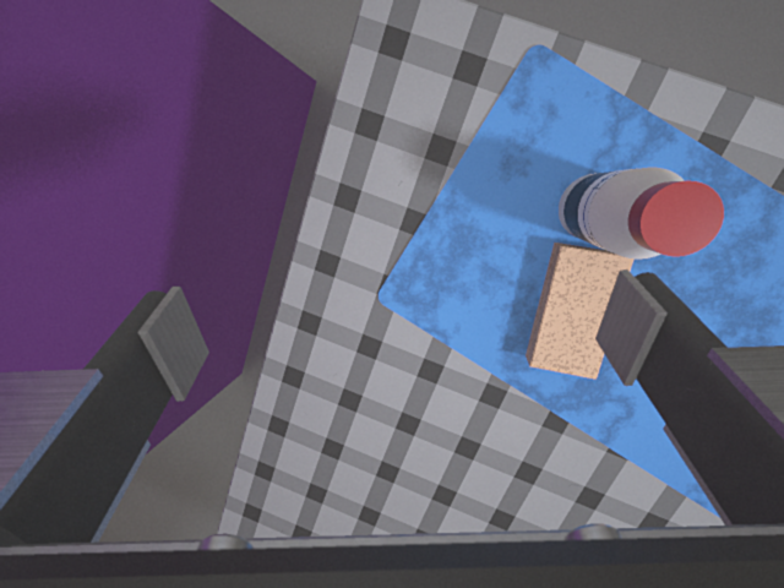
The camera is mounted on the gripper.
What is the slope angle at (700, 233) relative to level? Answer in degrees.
0°
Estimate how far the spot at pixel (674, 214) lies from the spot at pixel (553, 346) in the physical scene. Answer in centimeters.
13.2cm
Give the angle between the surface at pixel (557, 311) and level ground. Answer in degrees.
0°
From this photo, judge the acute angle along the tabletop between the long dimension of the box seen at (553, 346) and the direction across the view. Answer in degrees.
82°
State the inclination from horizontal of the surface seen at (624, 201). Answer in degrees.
69°
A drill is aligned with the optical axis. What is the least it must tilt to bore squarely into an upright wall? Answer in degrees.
72°
